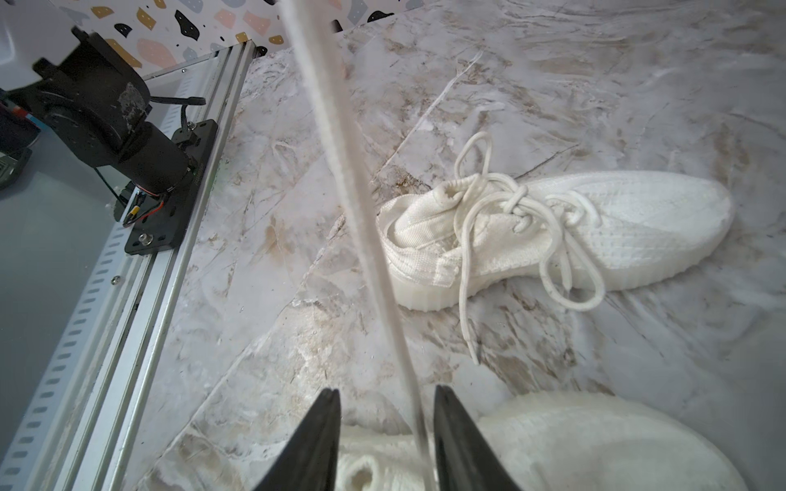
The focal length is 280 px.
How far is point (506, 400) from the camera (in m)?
0.182
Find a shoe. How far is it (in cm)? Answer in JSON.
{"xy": [604, 230], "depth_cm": 17.8}
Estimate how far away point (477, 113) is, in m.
0.305
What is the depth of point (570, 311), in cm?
19.8
